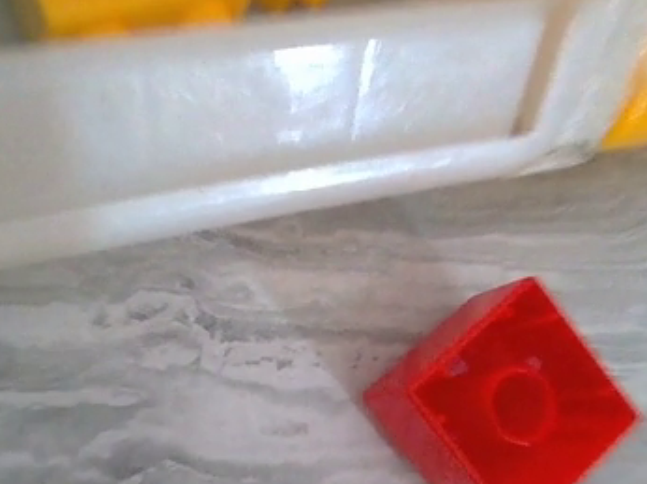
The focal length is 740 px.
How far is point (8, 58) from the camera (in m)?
0.085
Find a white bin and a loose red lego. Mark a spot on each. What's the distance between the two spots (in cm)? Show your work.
White bin: at (193, 105), depth ~ 9.5 cm
Loose red lego: at (500, 404), depth ~ 12.2 cm
Gap across the image ~ 6.4 cm
Depth gap = 12.2 - 9.5 = 2.7 cm
Distance = sqrt(gap across the image**2 + depth gap**2) = sqrt(6.4**2 + 2.7**2) = 6.9 cm
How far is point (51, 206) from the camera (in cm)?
9.5
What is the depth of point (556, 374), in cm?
12.6
